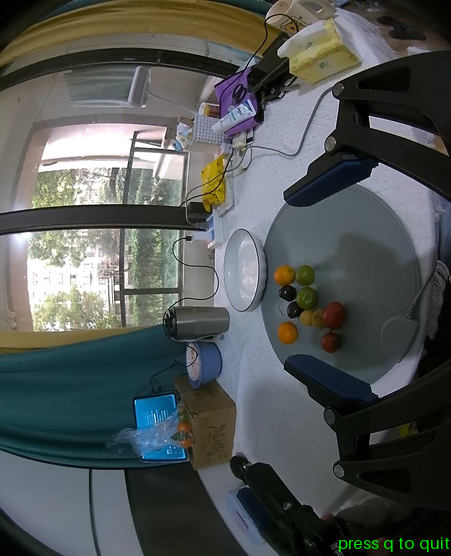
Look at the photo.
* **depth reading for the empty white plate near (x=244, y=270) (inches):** 19.3
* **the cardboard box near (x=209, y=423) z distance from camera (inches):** 19.3
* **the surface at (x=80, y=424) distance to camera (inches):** 19.1
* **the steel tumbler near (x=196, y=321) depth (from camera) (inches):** 21.3
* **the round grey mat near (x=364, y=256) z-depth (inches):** 8.5
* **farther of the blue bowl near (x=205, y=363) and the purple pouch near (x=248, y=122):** blue bowl
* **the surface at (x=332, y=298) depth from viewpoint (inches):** 10.5
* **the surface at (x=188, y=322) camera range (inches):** 20.9
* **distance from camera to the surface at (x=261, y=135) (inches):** 15.3
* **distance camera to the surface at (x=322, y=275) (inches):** 11.2
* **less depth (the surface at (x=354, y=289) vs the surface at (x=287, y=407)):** surface at (x=354, y=289)
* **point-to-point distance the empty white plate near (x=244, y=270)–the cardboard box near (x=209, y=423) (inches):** 16.5
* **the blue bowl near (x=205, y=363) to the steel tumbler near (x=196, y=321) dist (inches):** 5.3
